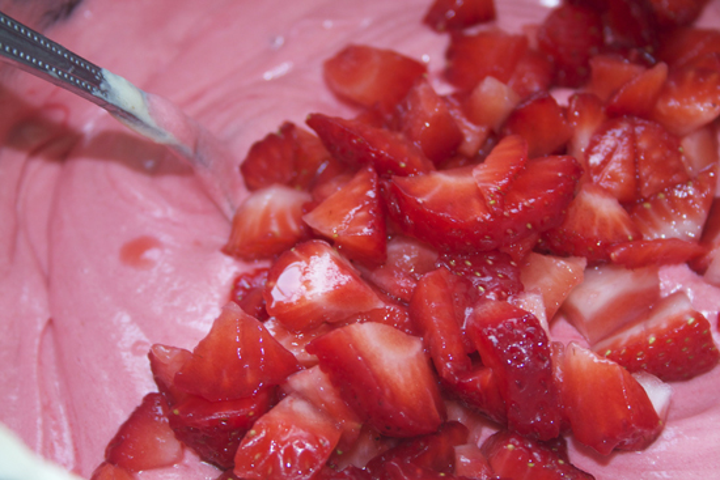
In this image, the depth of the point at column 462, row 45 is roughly 19.7 cm.
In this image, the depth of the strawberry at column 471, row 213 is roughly 14.8 cm.
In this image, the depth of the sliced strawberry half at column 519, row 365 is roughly 13.6 cm.
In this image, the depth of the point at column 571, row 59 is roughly 19.5 cm.
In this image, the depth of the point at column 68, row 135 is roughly 19.8 cm.
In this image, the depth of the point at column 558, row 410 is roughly 14.3 cm.
